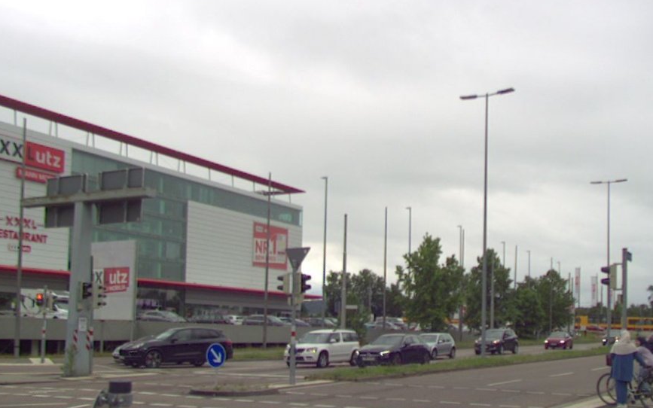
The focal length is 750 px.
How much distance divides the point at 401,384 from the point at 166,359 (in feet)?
38.4

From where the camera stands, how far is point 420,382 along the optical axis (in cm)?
2337

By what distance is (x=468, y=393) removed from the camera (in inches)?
773

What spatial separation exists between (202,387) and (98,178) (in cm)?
854

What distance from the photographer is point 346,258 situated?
184 ft

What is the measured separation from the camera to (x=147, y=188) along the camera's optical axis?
2389 cm

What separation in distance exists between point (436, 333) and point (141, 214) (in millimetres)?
50289

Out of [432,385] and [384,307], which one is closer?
[432,385]

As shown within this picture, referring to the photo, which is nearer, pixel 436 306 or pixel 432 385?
pixel 432 385

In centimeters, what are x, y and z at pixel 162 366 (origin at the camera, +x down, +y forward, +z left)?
(639, 3006, 664)

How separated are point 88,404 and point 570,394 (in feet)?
40.3

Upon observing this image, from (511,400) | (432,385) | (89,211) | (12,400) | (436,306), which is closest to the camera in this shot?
(12,400)

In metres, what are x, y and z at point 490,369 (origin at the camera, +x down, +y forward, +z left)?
(6.79, 30.90, -6.93)

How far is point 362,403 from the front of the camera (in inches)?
669

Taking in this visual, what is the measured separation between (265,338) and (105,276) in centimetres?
1774

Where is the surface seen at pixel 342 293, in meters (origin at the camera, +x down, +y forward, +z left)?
(6.48, 55.47, -1.23)

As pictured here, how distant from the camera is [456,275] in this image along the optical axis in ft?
239

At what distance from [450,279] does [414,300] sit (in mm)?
4039

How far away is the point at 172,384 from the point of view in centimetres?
2287

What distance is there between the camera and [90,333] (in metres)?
25.4

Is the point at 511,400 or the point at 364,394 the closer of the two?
the point at 511,400

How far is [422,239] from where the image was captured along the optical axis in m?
72.9

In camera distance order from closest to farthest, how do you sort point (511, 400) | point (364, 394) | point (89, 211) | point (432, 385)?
point (511, 400) < point (364, 394) < point (432, 385) < point (89, 211)
